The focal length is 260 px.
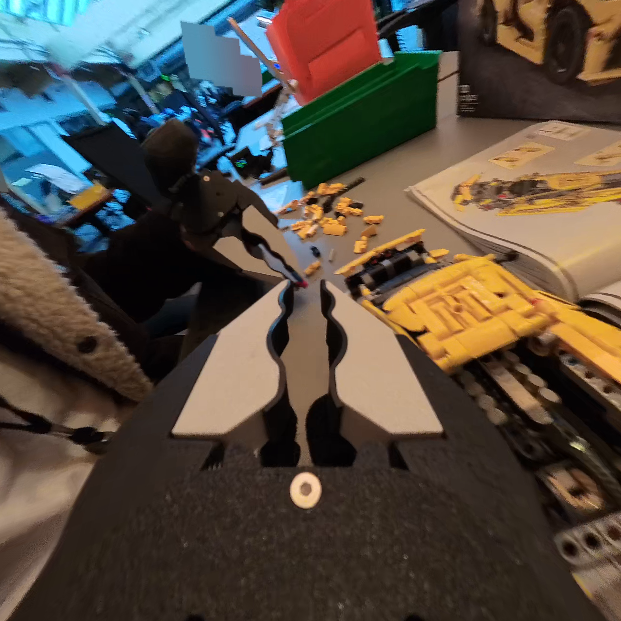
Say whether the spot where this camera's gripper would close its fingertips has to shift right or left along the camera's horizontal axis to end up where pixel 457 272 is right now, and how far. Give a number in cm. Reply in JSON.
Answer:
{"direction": "right", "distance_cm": 9.3}

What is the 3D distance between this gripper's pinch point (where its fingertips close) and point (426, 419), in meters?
0.101

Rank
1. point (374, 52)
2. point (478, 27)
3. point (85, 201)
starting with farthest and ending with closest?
point (85, 201), point (374, 52), point (478, 27)

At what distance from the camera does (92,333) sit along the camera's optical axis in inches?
11.34

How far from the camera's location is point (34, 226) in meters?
0.294

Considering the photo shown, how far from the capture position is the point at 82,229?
3879 millimetres

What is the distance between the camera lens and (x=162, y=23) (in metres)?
4.492

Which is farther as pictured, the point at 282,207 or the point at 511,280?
the point at 282,207

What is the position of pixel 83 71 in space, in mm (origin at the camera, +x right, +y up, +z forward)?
(-4321, 4543, 4962)

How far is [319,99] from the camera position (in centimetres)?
58.4

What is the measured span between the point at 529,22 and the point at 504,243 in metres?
0.313

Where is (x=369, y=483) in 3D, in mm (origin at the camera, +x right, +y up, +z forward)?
(11, -33, 51)

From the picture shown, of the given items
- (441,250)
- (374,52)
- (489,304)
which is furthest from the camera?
(374,52)

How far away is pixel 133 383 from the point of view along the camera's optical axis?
12.33 inches

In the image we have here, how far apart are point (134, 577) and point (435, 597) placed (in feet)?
0.148

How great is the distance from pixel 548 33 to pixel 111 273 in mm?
646

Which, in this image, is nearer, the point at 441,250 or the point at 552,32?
the point at 441,250

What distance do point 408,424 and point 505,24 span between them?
0.526 m

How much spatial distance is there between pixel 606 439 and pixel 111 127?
5.131 ft

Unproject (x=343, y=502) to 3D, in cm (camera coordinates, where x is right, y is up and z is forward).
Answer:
(0.6, -3.5, 4.8)

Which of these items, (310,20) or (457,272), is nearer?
(457,272)

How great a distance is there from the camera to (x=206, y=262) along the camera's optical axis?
386mm

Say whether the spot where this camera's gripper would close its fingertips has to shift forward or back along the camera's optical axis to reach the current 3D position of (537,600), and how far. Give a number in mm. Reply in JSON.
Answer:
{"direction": "back", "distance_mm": 115}

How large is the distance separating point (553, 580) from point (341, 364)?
5.7 cm

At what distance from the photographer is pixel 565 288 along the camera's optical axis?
178mm

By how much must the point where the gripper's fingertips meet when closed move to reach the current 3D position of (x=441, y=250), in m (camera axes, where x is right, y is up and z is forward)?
(0.135, 0.046, 0.115)

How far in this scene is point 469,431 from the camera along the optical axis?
0.209 feet
